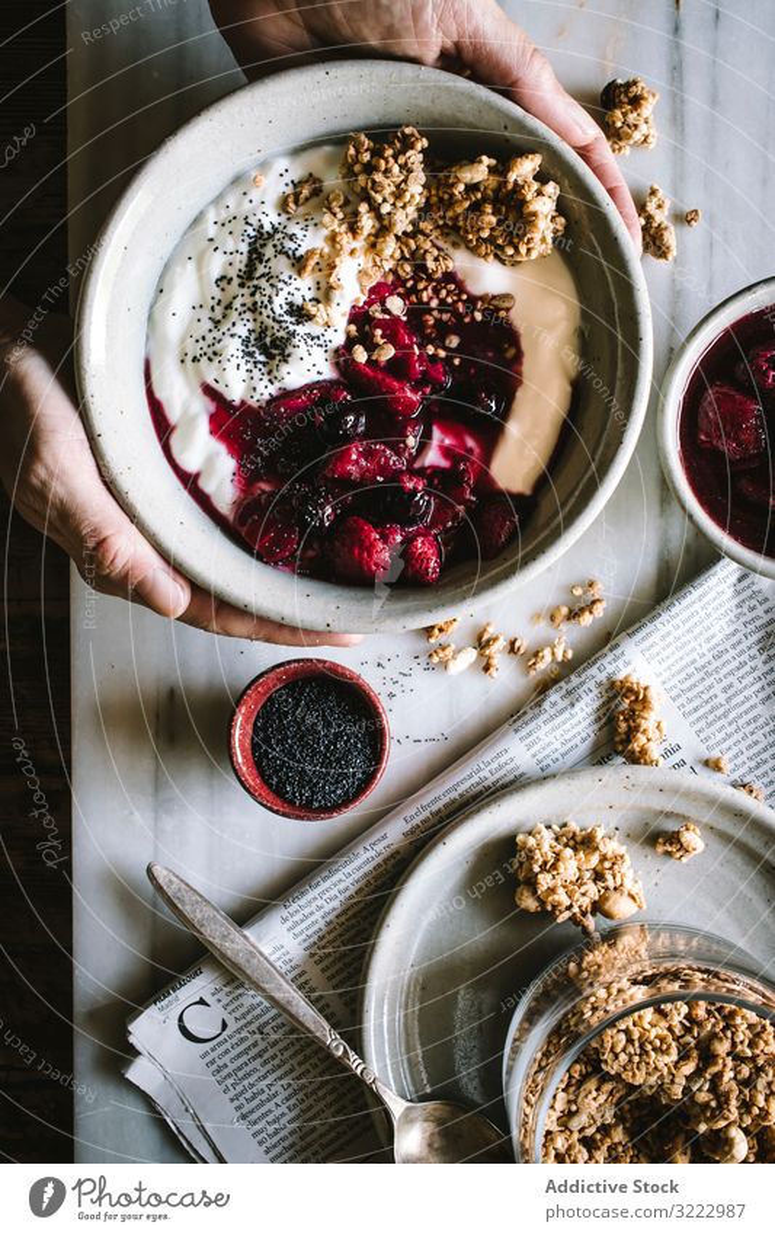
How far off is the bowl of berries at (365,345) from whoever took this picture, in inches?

22in

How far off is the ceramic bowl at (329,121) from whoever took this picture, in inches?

22in

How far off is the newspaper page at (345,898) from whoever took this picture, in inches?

24in

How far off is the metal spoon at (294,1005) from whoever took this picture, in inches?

23in

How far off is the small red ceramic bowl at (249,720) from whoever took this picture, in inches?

23in

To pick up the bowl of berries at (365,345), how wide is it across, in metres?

0.20m

